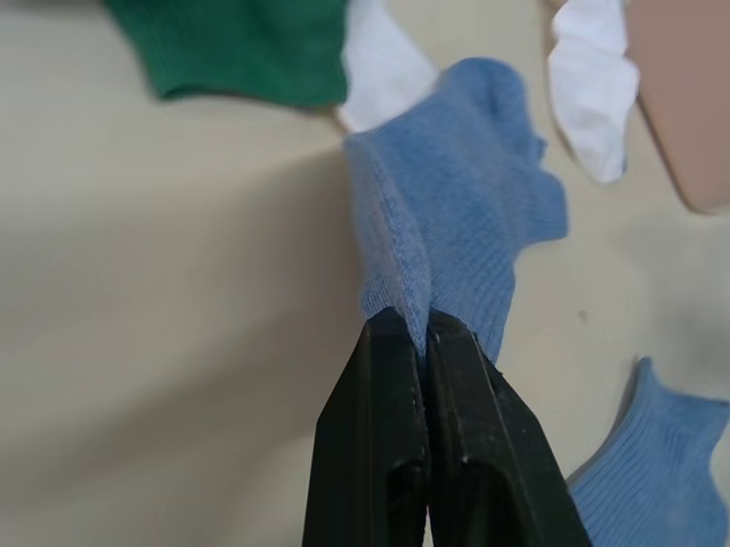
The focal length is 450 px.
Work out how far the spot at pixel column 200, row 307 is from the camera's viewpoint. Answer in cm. 11.7 cm
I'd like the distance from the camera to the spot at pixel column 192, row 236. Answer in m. 0.123 m
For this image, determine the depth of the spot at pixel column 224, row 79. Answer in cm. 13.7 cm
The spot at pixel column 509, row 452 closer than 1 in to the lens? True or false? False
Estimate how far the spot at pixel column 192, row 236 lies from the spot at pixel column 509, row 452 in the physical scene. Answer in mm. 98 mm
